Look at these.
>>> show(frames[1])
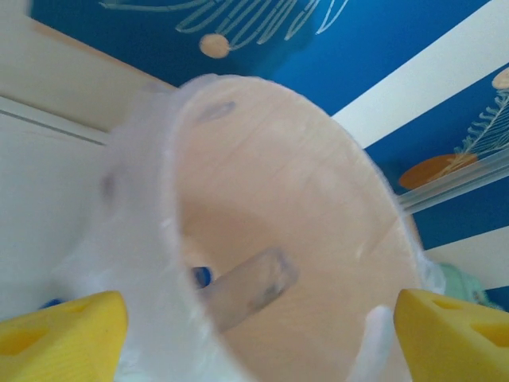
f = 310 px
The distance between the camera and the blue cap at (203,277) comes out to 456 millimeters.
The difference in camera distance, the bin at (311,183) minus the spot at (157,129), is 177 millimeters.
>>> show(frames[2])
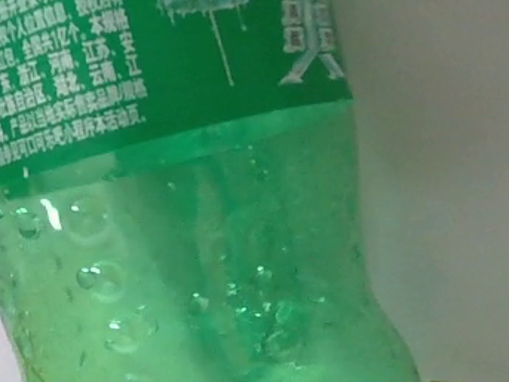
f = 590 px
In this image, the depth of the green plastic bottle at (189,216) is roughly 63 millimeters.
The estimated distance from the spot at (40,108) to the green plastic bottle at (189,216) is 20 millimeters.
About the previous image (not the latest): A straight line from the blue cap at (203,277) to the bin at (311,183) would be 220 millimeters long.
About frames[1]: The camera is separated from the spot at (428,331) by 77 millimeters.
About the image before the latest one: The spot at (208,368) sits 130 millimeters from the camera.
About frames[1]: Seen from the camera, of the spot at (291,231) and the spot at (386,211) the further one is the spot at (291,231).
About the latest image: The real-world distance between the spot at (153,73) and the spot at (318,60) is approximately 23 millimeters.
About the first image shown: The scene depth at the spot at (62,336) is 66 millimeters.
